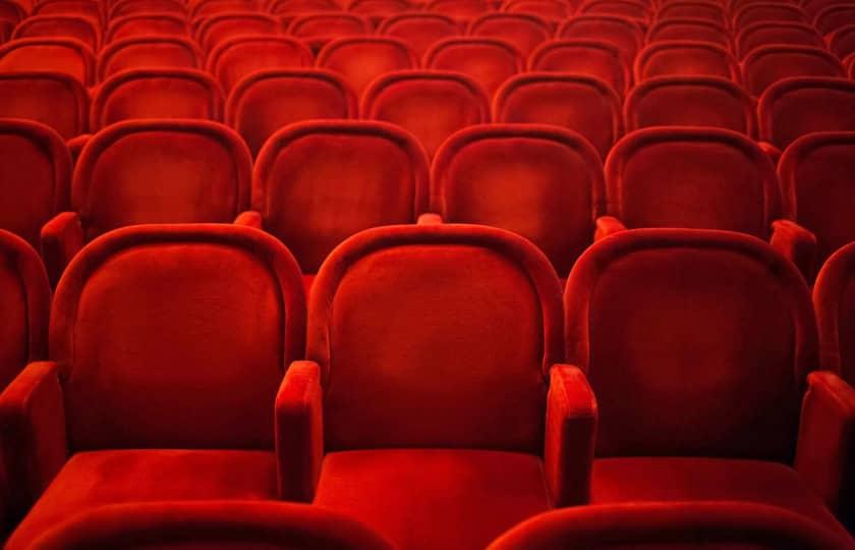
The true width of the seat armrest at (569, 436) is 0.10 m.
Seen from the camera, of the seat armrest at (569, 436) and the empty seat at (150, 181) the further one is the empty seat.
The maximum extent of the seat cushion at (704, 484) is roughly 0.47 m.
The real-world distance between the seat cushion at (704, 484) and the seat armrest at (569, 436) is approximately 0.34 m.
